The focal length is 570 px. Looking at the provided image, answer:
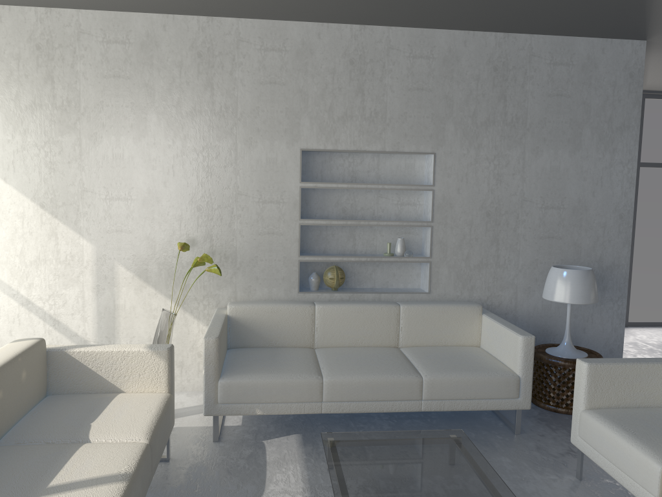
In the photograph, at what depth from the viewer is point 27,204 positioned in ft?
12.2

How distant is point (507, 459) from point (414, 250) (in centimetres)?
166

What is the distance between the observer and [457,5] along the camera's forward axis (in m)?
3.38

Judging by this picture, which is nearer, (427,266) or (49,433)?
(49,433)

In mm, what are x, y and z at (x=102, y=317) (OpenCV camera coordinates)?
(-1528, 460, 3833)

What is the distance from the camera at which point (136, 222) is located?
12.5 feet

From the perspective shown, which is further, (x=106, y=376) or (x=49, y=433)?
(x=106, y=376)

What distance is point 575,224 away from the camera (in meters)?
4.13

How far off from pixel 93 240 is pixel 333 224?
160 centimetres

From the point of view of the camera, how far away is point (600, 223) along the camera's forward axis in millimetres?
4150

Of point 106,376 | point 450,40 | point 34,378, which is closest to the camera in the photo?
point 34,378

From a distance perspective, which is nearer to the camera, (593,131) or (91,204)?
(91,204)

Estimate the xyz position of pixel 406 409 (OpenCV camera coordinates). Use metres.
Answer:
(0.43, 0.91, 3.26)

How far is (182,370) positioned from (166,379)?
3.52 ft

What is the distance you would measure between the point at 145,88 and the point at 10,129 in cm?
89

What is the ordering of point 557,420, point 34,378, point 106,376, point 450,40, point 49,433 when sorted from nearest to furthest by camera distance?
point 49,433 → point 34,378 → point 106,376 → point 557,420 → point 450,40

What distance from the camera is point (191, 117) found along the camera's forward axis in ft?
12.4

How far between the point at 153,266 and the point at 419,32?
238cm

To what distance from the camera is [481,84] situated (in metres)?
3.95

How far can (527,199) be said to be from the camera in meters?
4.07

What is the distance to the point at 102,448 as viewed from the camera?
2239 mm

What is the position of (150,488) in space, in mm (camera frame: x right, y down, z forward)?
(-841, 1115, 2669)

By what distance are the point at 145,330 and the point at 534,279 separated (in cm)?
276
